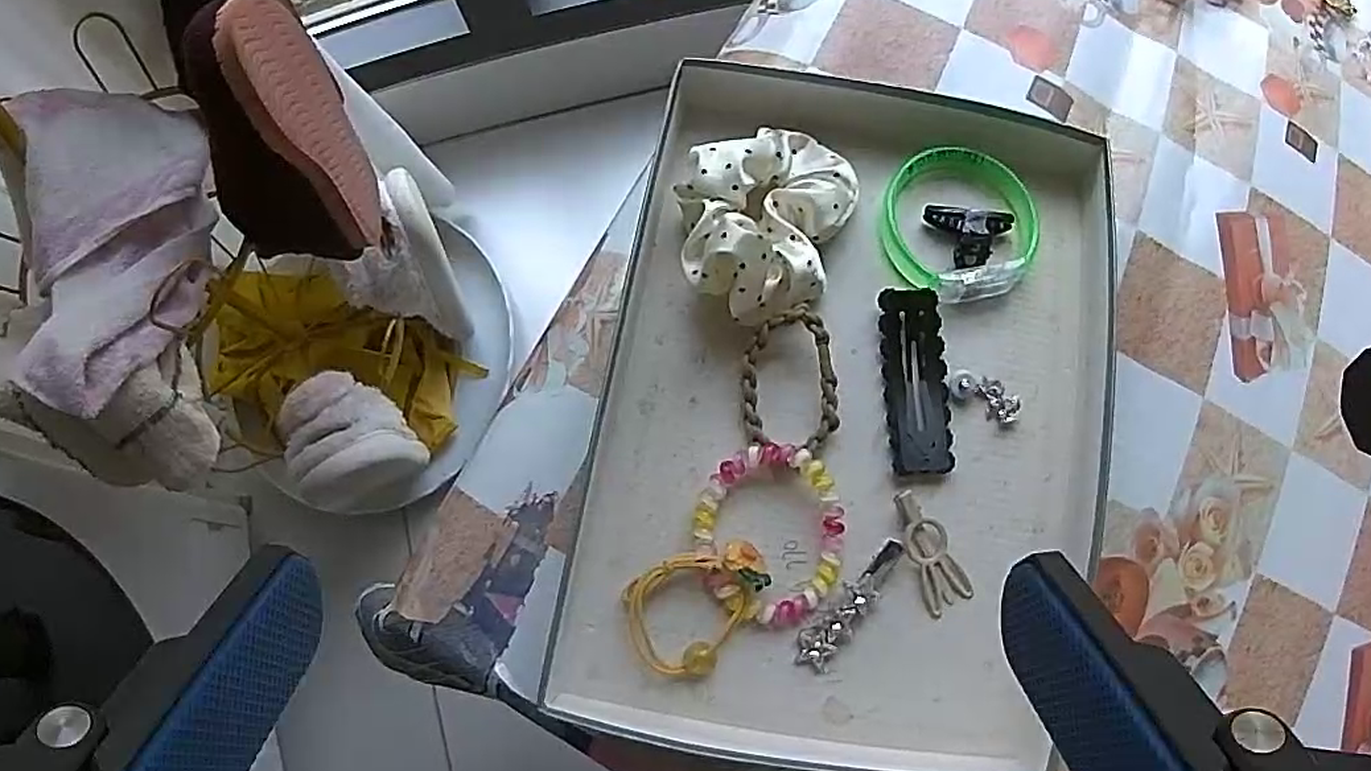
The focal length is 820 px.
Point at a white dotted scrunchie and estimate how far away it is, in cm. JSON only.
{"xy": [761, 201], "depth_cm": 35.2}
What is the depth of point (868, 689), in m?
0.305
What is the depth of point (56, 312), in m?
0.424
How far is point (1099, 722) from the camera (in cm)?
7.7
